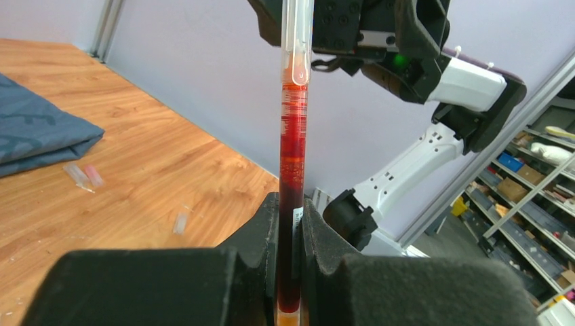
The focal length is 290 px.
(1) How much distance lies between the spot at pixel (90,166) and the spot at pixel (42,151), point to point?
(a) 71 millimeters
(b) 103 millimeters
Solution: a
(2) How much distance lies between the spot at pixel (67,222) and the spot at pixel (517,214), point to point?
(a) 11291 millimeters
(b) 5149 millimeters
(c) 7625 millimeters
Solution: b
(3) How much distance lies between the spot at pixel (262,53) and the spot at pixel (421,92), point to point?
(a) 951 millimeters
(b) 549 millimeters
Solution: b
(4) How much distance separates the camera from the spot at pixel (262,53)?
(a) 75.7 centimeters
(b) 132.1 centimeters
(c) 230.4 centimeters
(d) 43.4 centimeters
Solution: a
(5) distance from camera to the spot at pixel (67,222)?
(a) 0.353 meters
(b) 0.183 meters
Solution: a
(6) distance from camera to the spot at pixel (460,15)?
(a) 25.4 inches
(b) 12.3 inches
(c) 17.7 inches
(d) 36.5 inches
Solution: a
